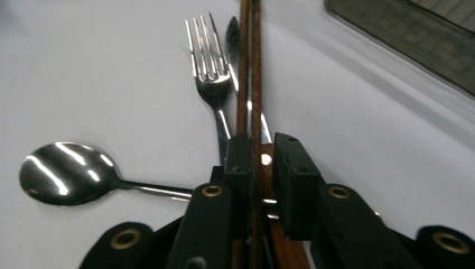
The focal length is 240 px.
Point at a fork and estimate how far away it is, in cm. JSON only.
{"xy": [212, 74], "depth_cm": 16.5}
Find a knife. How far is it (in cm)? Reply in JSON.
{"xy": [233, 44], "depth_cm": 17.2}
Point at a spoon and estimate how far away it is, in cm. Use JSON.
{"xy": [68, 173], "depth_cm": 13.4}
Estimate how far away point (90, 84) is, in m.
0.17
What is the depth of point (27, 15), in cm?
21.8
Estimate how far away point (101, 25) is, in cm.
20.1
